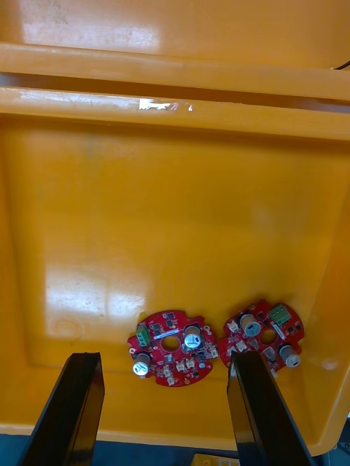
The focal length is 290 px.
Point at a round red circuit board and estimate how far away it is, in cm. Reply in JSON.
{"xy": [182, 365], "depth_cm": 30.1}
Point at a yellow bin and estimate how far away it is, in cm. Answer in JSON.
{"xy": [131, 162], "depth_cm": 24.2}
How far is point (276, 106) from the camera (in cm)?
16.7
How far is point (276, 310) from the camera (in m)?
0.281
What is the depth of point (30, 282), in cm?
28.7
